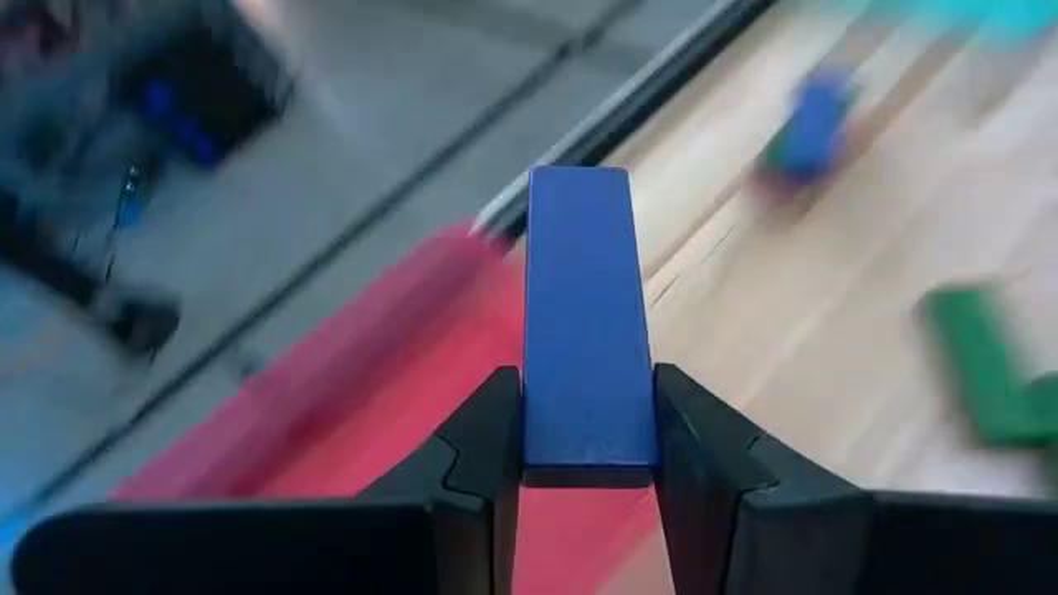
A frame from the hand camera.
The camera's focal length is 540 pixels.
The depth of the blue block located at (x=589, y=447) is 9.3 cm.
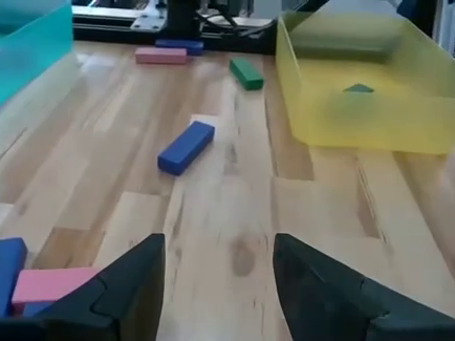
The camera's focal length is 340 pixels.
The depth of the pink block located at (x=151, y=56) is 50.2 cm.
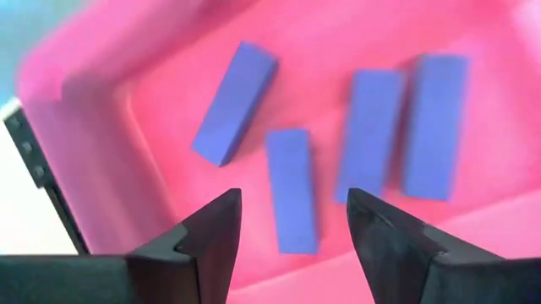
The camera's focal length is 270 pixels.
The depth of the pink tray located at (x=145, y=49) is 16.7 cm.
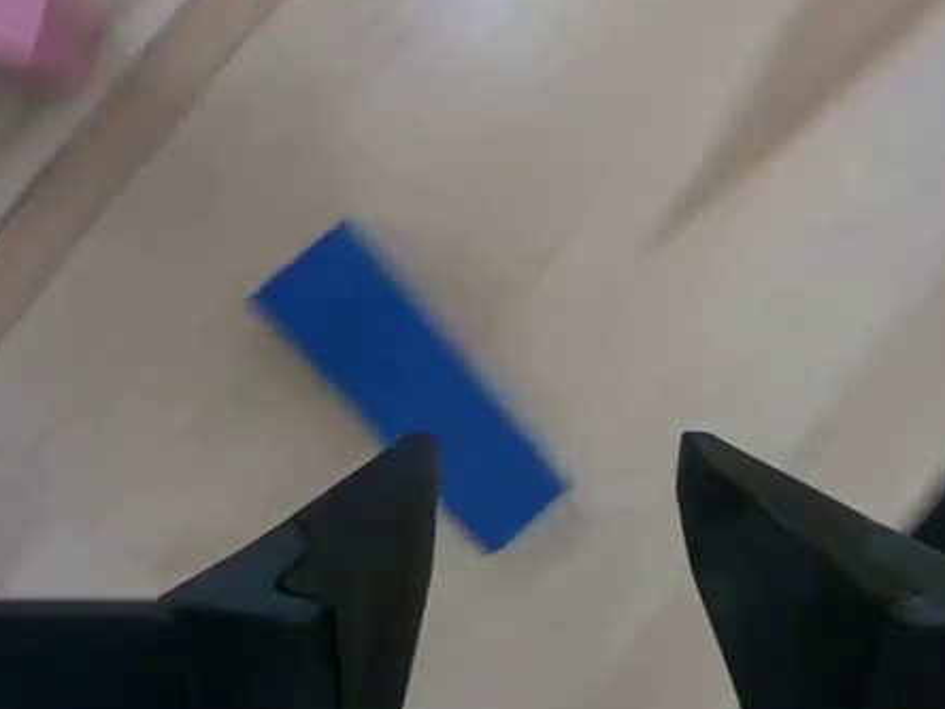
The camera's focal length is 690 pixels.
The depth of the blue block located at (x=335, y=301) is 13.3 cm.
